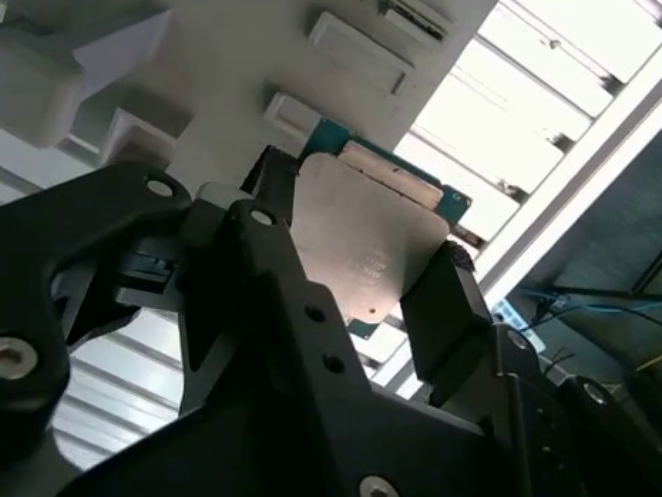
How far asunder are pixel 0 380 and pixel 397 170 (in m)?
0.104

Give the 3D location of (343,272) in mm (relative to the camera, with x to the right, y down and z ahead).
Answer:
(3, 7, 154)

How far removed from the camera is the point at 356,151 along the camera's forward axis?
0.459ft

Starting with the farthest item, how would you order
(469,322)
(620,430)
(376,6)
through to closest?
(376,6) > (469,322) > (620,430)

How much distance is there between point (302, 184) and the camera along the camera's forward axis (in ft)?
0.461

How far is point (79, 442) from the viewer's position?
0.457 metres

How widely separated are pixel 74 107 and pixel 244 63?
0.442 feet

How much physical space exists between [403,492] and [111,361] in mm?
394

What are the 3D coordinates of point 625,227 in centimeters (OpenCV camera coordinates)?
(67.7, -4.9, 129.6)

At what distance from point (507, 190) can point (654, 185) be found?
108.7 cm

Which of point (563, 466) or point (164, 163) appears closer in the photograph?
point (563, 466)

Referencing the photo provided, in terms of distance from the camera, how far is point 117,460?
0.064m

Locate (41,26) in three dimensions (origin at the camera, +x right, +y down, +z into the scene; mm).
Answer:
(-154, -118, 296)

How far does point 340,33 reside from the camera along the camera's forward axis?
0.286 metres

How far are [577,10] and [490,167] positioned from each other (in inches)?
3.74

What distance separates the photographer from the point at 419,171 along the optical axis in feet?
0.476

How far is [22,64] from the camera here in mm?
171

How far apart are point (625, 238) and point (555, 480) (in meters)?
1.393

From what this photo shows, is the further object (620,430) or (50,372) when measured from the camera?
(620,430)

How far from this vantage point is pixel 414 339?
0.485 feet

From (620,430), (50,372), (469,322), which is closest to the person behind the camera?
(50,372)

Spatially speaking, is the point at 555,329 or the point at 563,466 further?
the point at 555,329

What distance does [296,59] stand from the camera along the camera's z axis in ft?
0.995
